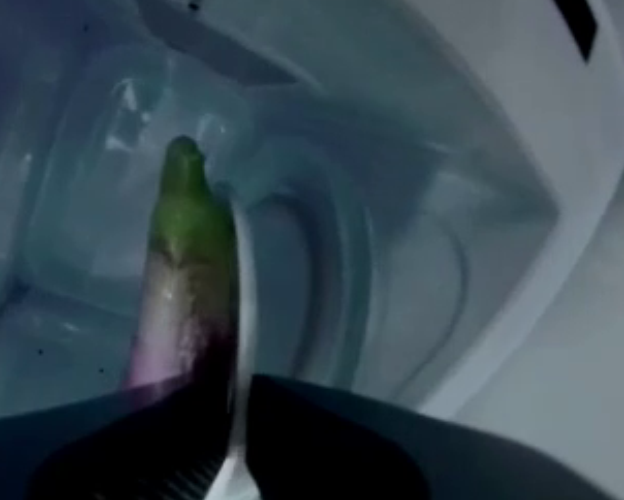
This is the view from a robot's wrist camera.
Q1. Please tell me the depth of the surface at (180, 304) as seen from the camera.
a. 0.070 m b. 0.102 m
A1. b

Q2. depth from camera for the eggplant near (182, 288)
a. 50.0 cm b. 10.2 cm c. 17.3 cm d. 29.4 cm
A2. b

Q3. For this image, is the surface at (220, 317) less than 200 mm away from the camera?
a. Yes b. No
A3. a

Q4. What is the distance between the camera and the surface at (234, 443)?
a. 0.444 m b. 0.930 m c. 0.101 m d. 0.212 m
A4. c

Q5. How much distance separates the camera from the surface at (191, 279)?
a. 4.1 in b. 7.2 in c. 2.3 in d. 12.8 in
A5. a

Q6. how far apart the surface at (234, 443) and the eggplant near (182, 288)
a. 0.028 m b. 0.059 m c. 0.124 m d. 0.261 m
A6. b

